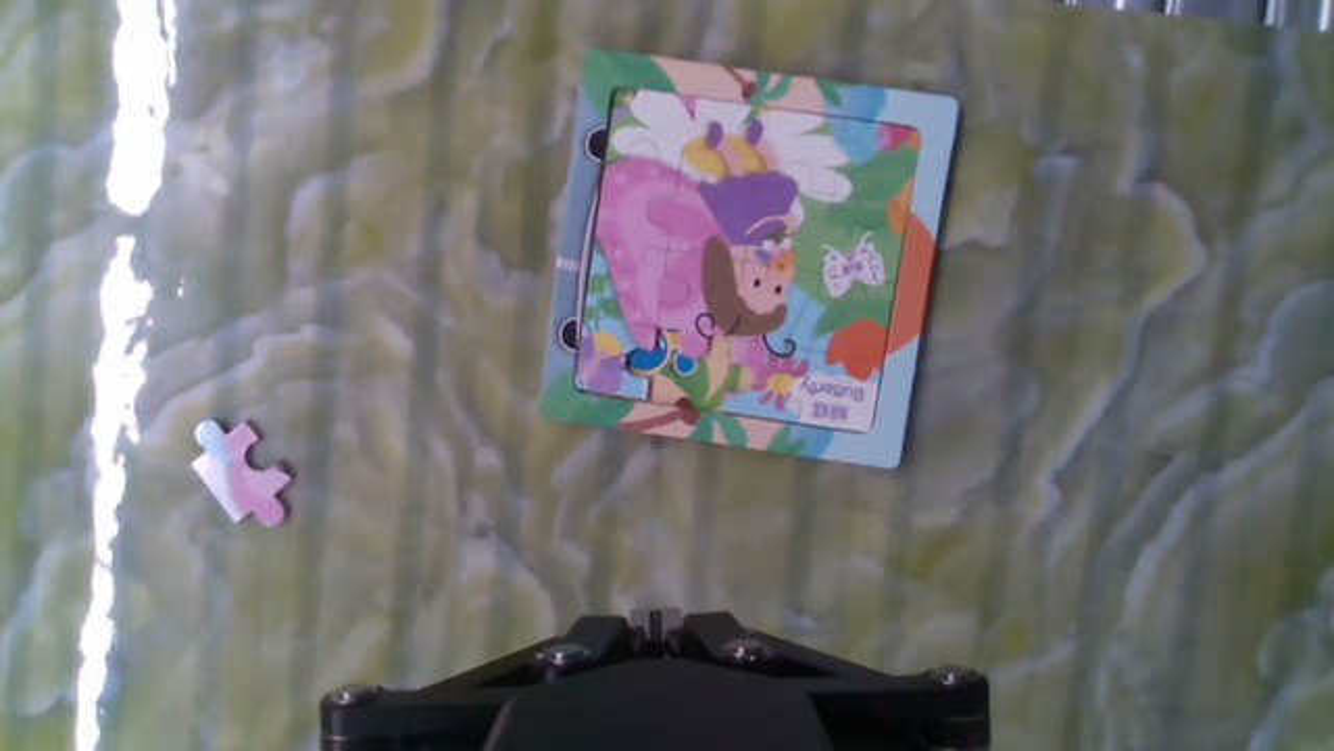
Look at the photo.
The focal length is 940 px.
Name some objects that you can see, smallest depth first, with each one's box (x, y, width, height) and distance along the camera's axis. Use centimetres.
- butterfly jigsaw puzzle board: [542, 50, 415, 417]; 37.4 cm
- pink puzzle piece: [192, 421, 100, 107]; 38.7 cm

